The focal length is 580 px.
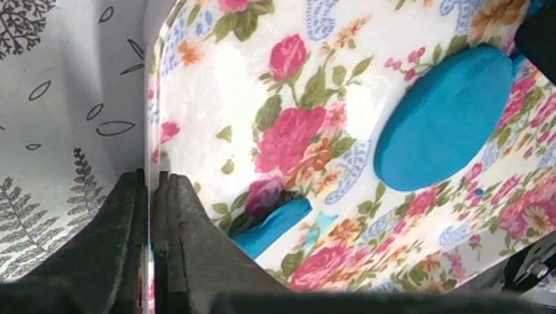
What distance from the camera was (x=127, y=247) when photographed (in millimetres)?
90

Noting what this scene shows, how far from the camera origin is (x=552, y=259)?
0.44 metres

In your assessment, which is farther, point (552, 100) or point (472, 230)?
point (472, 230)

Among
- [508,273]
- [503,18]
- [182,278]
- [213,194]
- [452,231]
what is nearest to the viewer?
[182,278]

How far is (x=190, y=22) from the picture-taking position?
0.408ft

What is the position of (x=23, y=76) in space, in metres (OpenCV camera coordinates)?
(-0.052, -0.016, 0.109)

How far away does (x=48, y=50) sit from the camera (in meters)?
0.11

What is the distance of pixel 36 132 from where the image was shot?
120 millimetres

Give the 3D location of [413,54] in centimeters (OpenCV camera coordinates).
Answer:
(4.1, -3.2, 18.6)

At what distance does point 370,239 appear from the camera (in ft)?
0.84

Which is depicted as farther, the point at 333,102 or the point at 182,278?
the point at 333,102

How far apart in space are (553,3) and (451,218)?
11.9 centimetres

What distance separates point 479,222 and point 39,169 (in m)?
0.26

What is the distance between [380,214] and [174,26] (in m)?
0.15

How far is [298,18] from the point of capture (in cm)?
14.5

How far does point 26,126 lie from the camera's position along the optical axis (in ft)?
0.38

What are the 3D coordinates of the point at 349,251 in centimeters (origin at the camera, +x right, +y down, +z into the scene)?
(2.8, 3.9, 25.0)

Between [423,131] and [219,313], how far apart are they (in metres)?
0.18

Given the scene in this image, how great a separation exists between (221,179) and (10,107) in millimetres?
69

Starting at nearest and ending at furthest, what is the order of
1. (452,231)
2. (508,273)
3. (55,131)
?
(55,131) → (452,231) → (508,273)

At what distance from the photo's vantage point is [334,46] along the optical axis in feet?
0.53

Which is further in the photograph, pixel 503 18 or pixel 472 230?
pixel 472 230
